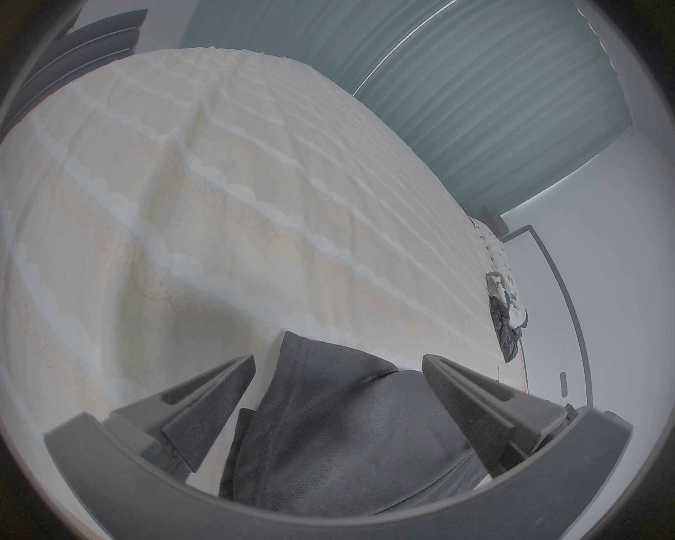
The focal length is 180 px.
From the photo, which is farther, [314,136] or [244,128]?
[314,136]

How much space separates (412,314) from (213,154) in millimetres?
272

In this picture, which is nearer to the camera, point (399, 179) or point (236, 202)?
point (236, 202)

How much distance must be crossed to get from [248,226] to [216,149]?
0.093 metres

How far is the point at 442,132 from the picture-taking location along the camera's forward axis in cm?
103.4

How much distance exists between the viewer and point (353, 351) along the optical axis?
13.1 cm

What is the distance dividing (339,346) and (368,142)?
19.14 inches

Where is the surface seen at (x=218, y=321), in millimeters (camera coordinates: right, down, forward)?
(-69, 30, 93)

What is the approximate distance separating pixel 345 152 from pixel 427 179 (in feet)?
2.000

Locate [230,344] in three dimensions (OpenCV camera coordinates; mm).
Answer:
(-62, 42, 92)

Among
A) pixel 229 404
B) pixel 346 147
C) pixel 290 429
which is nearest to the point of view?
pixel 229 404

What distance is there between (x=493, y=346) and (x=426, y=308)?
442 mm

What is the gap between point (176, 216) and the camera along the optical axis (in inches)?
3.76

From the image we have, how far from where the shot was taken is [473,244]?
0.778 meters

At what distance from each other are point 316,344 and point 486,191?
6.405 feet

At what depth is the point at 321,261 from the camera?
158mm

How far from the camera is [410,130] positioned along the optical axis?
1.083 meters

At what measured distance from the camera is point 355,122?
1.464ft

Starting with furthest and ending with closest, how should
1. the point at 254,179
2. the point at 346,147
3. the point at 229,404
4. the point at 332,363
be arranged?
the point at 346,147 → the point at 254,179 → the point at 332,363 → the point at 229,404

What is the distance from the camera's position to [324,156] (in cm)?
23.7

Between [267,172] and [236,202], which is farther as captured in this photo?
[267,172]

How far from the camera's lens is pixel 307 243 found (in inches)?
6.14

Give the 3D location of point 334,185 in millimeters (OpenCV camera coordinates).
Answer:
(-3, -107, 218)
